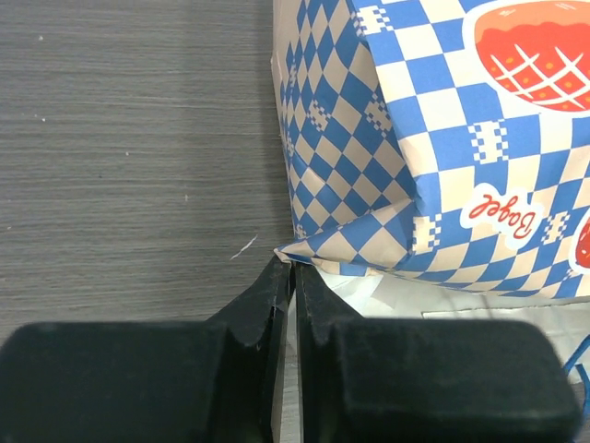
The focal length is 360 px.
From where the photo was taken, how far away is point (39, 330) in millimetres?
34

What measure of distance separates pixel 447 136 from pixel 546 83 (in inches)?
1.48

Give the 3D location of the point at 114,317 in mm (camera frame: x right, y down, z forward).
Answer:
(-118, 61, 234)

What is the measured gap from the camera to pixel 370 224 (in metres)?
0.12

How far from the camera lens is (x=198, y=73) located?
0.957ft

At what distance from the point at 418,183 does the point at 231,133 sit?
0.20 meters

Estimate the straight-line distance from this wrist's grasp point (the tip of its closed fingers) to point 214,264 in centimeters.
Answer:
11.7

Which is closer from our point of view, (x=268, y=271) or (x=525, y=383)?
(x=525, y=383)

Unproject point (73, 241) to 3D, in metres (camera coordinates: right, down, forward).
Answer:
(-0.151, 0.012, 0.243)

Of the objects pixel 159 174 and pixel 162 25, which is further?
pixel 162 25

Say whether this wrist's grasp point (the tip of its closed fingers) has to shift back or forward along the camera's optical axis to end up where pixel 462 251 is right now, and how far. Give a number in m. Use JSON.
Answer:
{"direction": "back", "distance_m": 0.031}

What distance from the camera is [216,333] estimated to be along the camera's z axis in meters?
0.04

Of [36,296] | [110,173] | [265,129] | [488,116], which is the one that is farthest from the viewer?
[265,129]

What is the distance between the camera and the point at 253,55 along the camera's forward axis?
30.4cm

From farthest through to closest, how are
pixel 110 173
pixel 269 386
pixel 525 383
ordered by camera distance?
pixel 110 173, pixel 269 386, pixel 525 383

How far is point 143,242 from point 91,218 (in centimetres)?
4.0

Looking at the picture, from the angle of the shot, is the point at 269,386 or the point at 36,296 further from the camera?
the point at 36,296

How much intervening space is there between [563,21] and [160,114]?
0.25 meters

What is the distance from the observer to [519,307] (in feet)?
0.89

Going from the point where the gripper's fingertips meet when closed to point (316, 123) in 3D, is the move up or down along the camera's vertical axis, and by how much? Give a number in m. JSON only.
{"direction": "up", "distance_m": 0.058}

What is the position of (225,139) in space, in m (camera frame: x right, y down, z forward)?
(-0.054, -0.064, 0.279)

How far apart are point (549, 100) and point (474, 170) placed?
3.3 cm

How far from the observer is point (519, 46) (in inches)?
4.48

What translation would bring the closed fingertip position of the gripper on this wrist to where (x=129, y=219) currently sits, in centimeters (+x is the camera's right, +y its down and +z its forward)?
(-11.4, -2.0, 10.3)

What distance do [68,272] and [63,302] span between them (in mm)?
19

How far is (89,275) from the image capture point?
0.24 metres

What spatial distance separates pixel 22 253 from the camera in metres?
0.24
